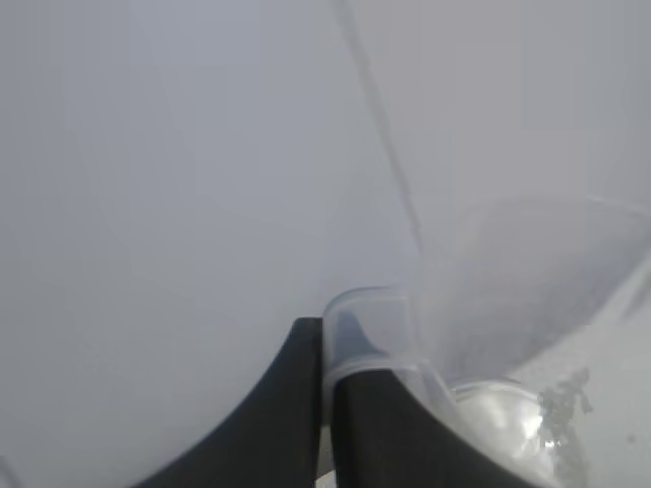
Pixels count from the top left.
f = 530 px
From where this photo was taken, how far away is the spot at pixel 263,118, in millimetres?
approx. 421 millimetres
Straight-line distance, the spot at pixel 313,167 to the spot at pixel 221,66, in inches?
approx. 4.2 inches
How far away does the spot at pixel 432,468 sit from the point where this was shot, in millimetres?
approx. 64 millimetres
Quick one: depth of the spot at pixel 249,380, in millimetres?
approx. 428 millimetres
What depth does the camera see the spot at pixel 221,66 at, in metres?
approx. 0.411 metres
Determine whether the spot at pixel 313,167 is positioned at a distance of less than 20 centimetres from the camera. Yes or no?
no
